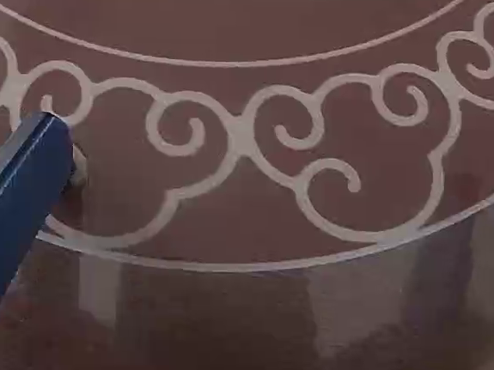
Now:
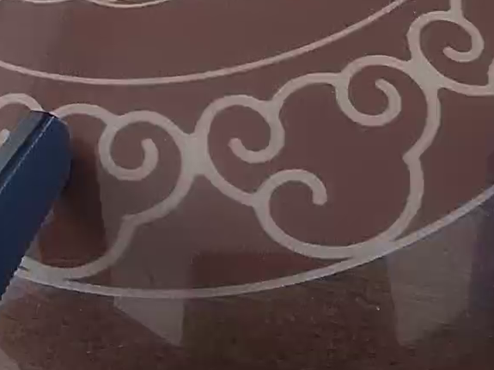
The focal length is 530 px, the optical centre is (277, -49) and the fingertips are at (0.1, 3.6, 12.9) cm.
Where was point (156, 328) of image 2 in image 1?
[187, 302]
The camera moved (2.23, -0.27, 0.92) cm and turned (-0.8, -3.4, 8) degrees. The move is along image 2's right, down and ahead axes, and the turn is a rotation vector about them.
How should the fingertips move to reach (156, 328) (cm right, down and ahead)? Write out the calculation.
Same point in image 1: (187, 302)
Lens distortion: too large to triangulate
Estimated depth ≈ 8.6 cm
Right of the camera ≈ -2.4 cm
Down from the camera ≈ 7.7 cm
From the fingertips = (right, down, depth) − fingertips = (-2.4, 7.7, 8.6) − (0.1, 3.6, 12.9) = (-2.5, 4.1, -4.3) cm
Would the fingertips close on that exact spot? no
